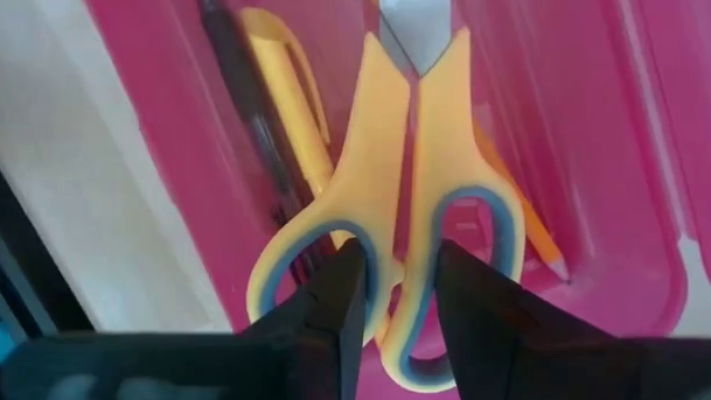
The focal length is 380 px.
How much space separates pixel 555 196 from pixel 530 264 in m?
0.028

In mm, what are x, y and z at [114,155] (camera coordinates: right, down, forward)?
(-93, -17, 148)

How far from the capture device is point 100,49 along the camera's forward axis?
0.468 feet

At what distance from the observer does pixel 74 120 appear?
0.146 m

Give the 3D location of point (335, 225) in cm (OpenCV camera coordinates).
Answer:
(-0.5, 0.6, 8.8)

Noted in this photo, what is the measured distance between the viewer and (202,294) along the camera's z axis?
0.154 metres

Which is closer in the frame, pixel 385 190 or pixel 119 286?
pixel 385 190

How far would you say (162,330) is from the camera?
0.510 ft

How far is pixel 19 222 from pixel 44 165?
0.088 feet

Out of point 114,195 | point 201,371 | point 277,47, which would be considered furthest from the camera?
point 114,195

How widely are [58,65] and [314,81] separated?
9.7 cm

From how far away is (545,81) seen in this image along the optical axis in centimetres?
13.7

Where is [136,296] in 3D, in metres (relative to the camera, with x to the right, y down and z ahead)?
(-0.089, 0.039, 0.154)

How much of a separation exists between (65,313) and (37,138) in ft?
0.231

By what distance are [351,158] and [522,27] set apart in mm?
93

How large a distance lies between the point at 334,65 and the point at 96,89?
9.1 cm

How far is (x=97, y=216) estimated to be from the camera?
15.0 cm

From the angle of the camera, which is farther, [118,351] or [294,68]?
[294,68]

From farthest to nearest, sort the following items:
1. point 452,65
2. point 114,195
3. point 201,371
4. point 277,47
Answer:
point 114,195, point 277,47, point 452,65, point 201,371

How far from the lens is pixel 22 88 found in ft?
0.475

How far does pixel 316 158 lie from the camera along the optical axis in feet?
0.430

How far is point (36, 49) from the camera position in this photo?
0.143 meters
